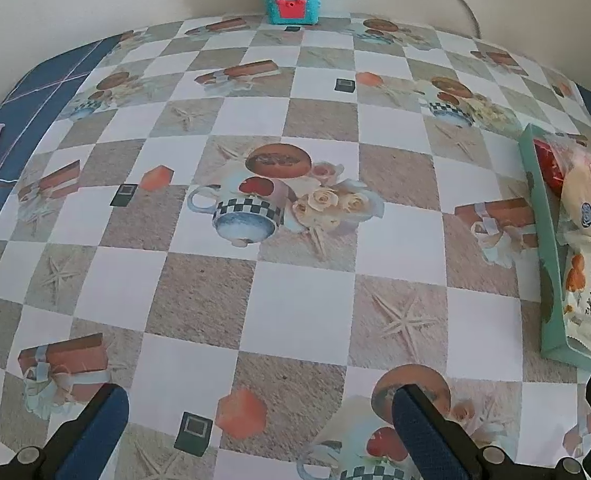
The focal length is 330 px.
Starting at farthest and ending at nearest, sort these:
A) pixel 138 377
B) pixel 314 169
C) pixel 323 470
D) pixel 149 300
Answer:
pixel 314 169 > pixel 149 300 > pixel 138 377 > pixel 323 470

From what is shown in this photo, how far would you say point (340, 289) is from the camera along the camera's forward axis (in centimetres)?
20.8

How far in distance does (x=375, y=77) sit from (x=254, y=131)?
0.530 ft

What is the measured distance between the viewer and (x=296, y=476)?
5.86 inches

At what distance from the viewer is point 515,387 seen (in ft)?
0.561

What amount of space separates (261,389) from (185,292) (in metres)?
0.083

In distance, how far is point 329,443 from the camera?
0.523 ft

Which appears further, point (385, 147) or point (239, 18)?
point (239, 18)

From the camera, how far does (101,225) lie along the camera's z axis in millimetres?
241

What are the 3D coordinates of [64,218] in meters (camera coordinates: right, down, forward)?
(-0.211, -0.029, 0.248)

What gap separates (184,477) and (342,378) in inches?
4.54

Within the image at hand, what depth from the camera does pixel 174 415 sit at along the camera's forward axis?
167mm

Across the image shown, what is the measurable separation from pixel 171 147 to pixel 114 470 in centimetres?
27.1

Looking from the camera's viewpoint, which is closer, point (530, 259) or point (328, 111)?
point (530, 259)

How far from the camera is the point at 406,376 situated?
17.9 cm

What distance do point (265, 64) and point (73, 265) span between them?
0.979 feet

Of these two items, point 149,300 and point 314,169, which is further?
point 314,169

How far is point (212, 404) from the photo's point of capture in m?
0.172

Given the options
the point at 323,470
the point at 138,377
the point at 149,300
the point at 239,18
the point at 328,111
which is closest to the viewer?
the point at 323,470

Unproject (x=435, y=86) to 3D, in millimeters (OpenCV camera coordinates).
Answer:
(164, -184, 326)

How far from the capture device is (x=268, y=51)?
36.5 centimetres

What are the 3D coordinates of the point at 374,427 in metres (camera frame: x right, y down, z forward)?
(0.049, 0.107, 0.163)
